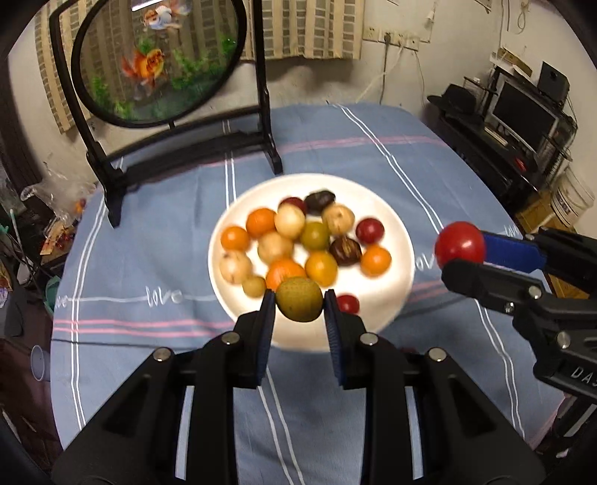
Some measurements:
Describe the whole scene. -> A black gripper holds a round olive-yellow fruit above a table covered with a blue cloth, where a white plate carries an assortment of fruit. Another black gripper on the right holds a red ball-shaped item, and a round panel with goldfish on it stands at the back of the table. A monitor sits on a dark desk in the background.
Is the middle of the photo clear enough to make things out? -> Yes, the middle of the photo is reasonably clear, and the things there are easy to make out.
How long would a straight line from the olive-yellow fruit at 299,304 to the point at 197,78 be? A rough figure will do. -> 15 in
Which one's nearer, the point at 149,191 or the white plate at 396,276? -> The white plate at 396,276
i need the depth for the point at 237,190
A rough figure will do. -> 15 in
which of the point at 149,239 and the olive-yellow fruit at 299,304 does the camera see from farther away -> The point at 149,239
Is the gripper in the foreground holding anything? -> Yes, its two black fingers are closed around a round, olive-yellow fruit.
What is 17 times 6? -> 17 times 6 is 102.
